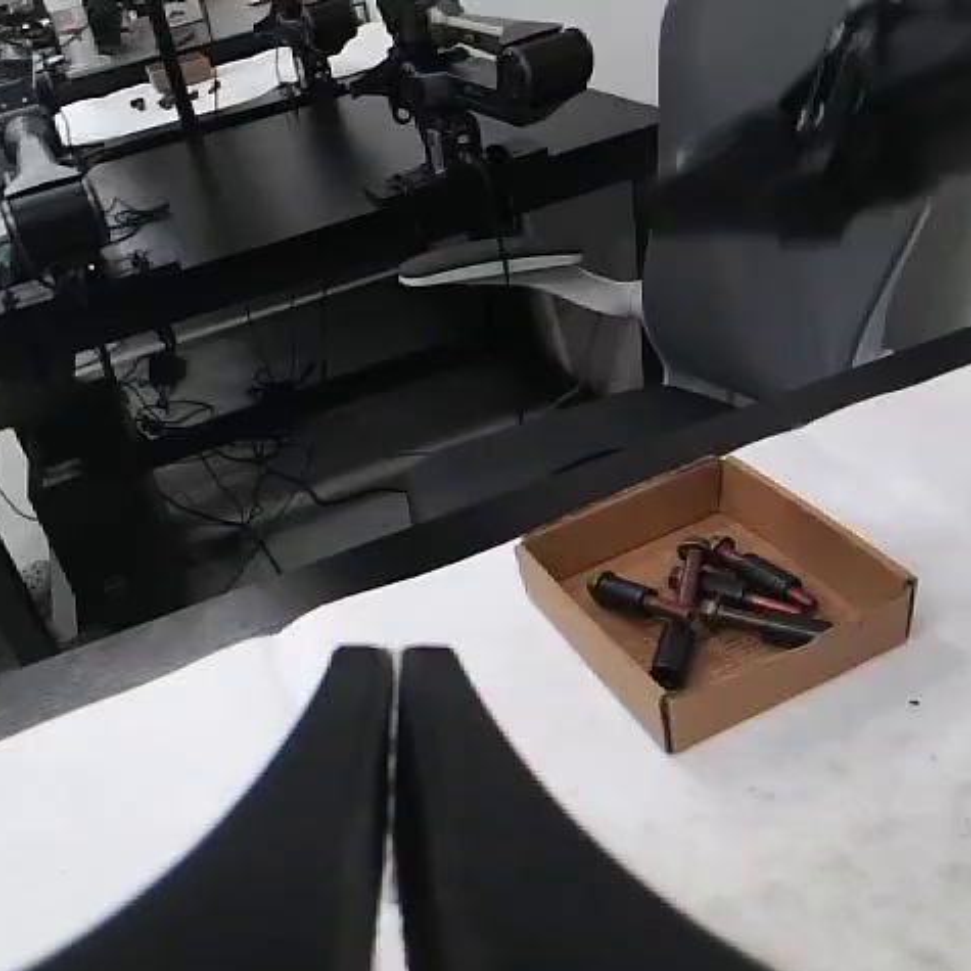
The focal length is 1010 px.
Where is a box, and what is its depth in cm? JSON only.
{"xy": [751, 694], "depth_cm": 50.0}
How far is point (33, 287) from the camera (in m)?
1.33
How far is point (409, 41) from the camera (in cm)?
133.1
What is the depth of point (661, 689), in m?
0.48
